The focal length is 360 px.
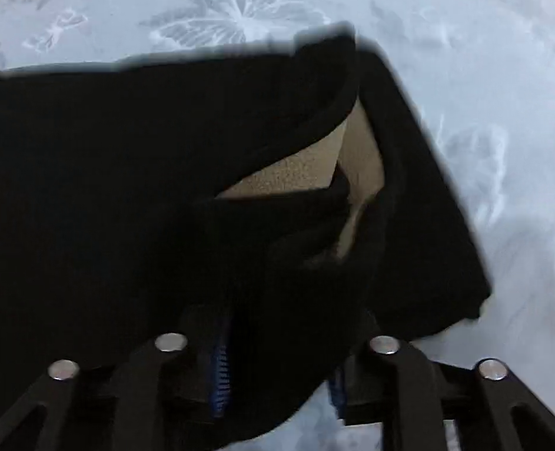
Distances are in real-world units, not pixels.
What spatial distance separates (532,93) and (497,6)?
15.1cm

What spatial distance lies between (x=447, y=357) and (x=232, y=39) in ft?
0.825

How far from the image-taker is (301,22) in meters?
0.257

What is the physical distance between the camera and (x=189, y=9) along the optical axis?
0.871 feet

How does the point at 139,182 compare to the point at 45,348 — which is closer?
the point at 45,348

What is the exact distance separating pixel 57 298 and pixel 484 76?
319mm

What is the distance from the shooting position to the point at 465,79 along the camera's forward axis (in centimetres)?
23.2

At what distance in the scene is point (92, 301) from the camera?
14.6 cm

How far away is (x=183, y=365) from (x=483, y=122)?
23.6 centimetres

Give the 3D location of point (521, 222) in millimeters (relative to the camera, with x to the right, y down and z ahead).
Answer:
(146, 2, 182)

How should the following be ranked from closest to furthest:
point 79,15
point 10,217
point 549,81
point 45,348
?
point 45,348 < point 10,217 < point 549,81 < point 79,15

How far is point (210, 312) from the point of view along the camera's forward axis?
9.7cm

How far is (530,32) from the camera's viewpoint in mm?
276

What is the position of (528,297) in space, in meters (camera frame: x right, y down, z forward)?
(0.137, 0.044, 0.163)

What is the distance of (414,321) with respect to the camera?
0.454 feet

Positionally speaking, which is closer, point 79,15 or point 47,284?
point 47,284

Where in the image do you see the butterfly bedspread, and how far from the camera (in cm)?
[545, 93], 23.2 cm

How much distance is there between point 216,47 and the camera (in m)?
0.240
